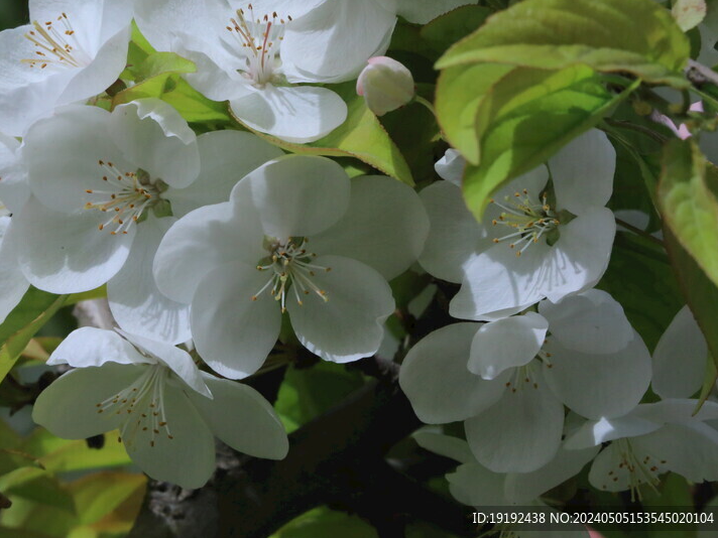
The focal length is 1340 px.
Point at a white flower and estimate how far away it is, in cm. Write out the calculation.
Position in the image: (292, 261)
Edges: (178, 300), (425, 216)
Size in pixels = √((425 − 178)² + (300 − 216)²) = 261 px
Real size ≈ 4.2 cm
Depth = focal length × real size ÷ size in pixels = 1340 × 4.2 ÷ 261 = 21.6 cm
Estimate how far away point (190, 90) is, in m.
0.221
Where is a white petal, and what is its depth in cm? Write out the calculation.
Position in the image: (144, 291)
Edges: (141, 222), (155, 339)
Size in pixels = √((155 − 141)² + (339 − 222)²) = 118 px
Real size ≈ 1.9 cm
Depth = focal length × real size ÷ size in pixels = 1340 × 1.9 ÷ 118 = 21.6 cm
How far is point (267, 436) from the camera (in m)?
0.229
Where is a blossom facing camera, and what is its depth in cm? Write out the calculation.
Position in the image: (155, 406)
Edges: (48, 363), (285, 447)
Size in pixels = √((285 − 48)² + (447 − 363)²) = 251 px
Real size ≈ 4.5 cm
Depth = focal length × real size ÷ size in pixels = 1340 × 4.5 ÷ 251 = 24.0 cm
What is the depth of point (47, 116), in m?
0.216
